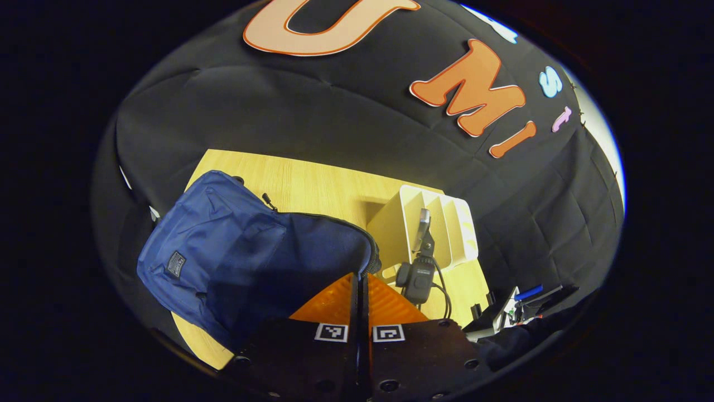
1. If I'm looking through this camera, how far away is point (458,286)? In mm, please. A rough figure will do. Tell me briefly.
526 mm from the camera.
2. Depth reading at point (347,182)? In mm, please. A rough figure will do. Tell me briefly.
Roughly 603 mm.
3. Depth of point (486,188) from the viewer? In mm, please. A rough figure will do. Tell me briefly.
Somewhere near 767 mm.
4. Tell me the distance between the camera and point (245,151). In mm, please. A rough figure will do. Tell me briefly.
465 mm.
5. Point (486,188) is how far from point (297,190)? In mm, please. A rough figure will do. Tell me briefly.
Estimated: 909 mm.
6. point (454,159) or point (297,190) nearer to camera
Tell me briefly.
Point (297,190), it seems.
